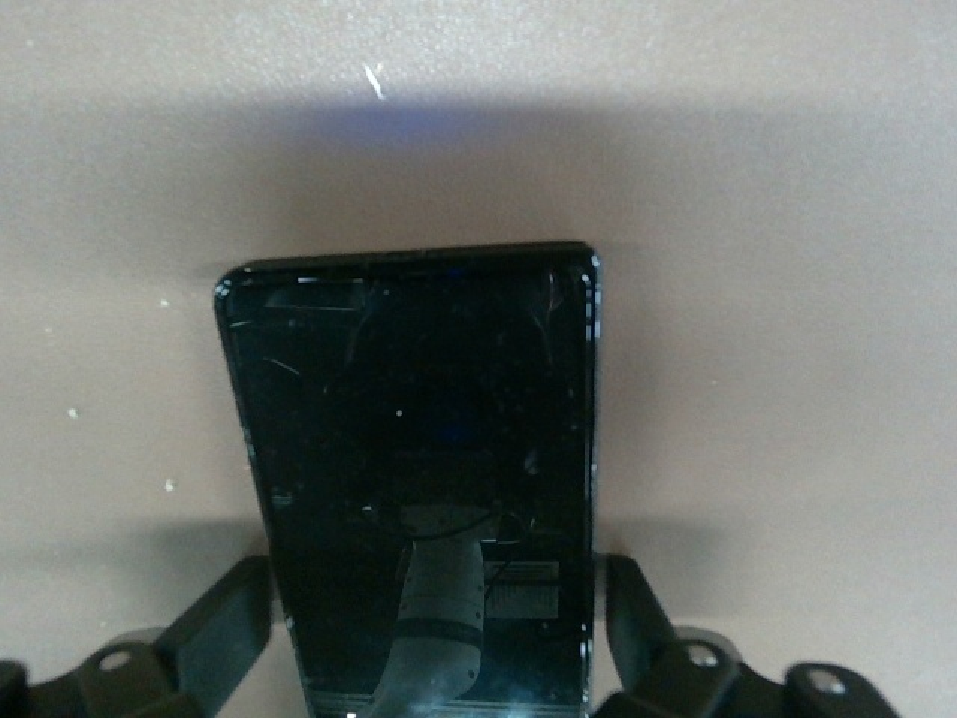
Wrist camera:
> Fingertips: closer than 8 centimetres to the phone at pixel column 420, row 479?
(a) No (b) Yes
b
